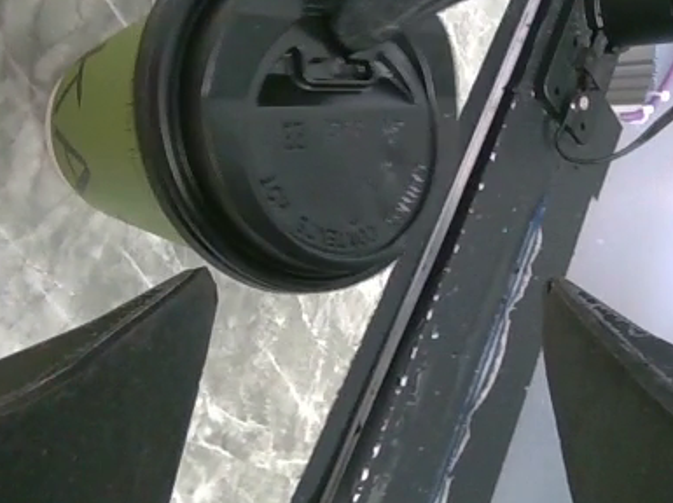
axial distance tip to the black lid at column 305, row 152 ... 2.8 centimeters
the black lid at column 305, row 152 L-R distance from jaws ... left 1.7 centimeters
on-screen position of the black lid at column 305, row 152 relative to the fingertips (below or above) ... above
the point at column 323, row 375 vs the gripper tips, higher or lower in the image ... lower
